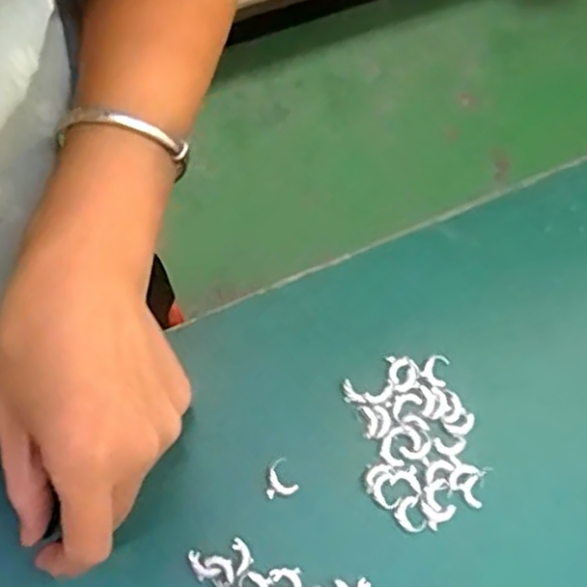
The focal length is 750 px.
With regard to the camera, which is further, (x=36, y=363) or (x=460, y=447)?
(x=460, y=447)

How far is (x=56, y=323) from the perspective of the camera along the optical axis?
25.6cm

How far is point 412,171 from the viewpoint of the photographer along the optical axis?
3.816 feet

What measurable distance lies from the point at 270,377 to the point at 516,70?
3.685 ft

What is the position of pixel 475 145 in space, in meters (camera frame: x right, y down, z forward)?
(0.282, -0.234, 1.208)

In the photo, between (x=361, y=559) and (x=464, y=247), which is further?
(x=464, y=247)

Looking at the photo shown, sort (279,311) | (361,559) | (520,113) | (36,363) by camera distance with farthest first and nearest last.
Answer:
(520,113) > (279,311) > (361,559) > (36,363)

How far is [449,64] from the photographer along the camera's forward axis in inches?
52.18

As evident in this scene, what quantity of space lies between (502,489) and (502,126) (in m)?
0.995

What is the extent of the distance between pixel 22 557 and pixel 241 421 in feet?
0.350

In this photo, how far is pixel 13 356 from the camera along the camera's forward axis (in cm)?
25.6

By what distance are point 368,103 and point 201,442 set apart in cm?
103.6

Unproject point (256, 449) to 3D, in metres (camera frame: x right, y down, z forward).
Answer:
(-0.017, 0.067, 0.323)

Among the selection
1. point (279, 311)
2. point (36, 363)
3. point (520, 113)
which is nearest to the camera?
point (36, 363)

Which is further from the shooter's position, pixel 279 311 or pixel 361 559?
pixel 279 311

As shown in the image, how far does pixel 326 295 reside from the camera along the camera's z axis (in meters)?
0.353

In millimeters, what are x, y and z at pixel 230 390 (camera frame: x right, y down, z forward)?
(-29, 43, 329)

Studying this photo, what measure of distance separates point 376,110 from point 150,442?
1.078 metres

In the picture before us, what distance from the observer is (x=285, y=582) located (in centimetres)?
30.7

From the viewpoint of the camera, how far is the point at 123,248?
0.282 meters

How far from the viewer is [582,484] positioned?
13.31 inches

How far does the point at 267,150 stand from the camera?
1.196 meters

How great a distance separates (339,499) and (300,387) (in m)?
0.050
